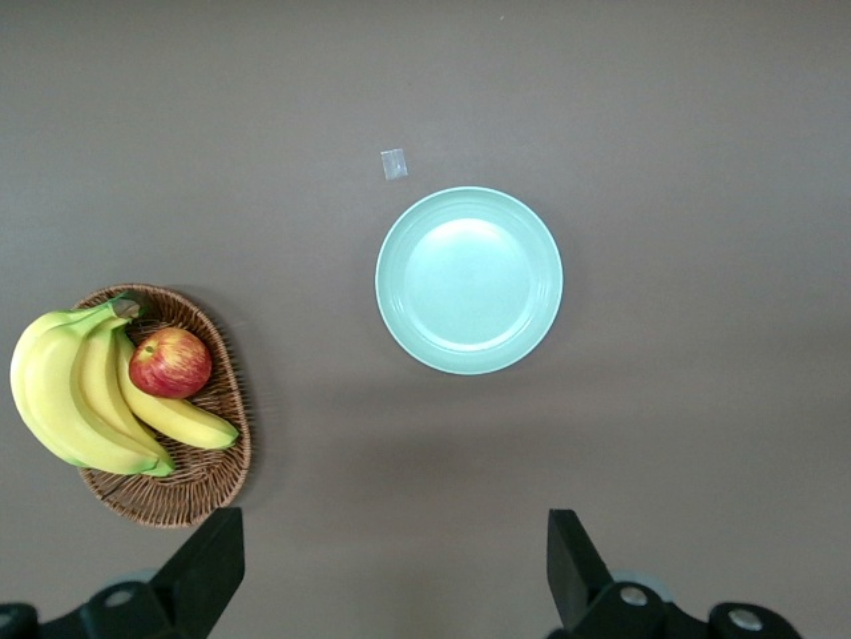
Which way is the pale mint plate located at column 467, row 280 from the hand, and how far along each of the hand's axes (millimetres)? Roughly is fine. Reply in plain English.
To get to the pale mint plate located at column 467, row 280: 51 mm right, 76 mm up and 406 mm forward.
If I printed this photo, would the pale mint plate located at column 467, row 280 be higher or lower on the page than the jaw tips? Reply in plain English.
In the photo, the pale mint plate located at column 467, row 280 appears higher than the jaw tips.
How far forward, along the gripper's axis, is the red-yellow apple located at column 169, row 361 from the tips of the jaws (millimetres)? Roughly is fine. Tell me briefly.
Roughly 363 mm.
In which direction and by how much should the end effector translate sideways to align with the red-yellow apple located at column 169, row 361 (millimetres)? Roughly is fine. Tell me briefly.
Should be 258 mm left.
